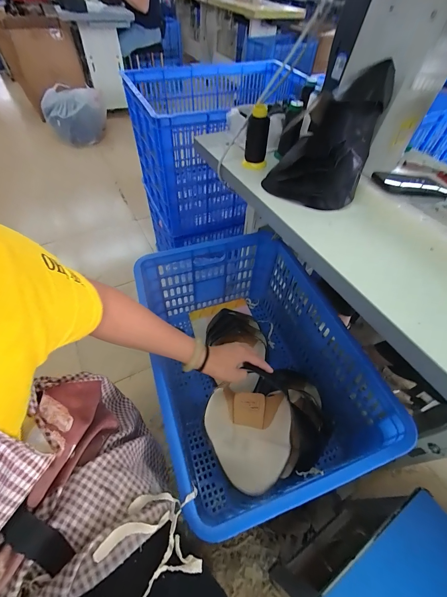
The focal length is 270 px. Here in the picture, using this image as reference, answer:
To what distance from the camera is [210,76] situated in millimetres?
1100

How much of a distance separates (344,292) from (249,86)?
118.5cm

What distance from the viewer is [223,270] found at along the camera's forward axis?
0.831m

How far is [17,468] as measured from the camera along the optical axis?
0.227 m

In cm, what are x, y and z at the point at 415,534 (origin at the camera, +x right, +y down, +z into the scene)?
(35.6, 43.8, 50.1)

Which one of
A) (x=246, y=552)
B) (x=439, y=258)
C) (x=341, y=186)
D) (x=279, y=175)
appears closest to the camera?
(x=439, y=258)

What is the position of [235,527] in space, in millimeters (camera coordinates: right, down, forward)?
(17, 324, 382)

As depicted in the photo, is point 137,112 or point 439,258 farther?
point 137,112

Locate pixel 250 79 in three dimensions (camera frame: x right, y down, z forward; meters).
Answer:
(0.119, -0.949, 1.170)

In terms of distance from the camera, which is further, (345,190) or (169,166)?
(169,166)

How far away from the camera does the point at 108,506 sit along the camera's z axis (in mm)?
333

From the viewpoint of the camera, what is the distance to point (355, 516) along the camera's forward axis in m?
0.711

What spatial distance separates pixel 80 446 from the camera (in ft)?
1.220

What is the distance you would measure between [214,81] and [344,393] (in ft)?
4.196

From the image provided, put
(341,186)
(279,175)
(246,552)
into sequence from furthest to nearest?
(246,552), (279,175), (341,186)

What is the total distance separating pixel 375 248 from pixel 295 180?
219 millimetres

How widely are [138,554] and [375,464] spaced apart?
1.196 feet

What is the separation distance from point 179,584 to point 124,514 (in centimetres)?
9.6

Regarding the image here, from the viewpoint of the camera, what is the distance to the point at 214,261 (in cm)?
78.4

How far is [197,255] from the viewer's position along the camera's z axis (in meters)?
0.743

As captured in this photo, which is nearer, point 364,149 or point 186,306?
point 364,149

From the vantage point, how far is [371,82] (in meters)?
0.455

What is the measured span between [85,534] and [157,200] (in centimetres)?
101.9
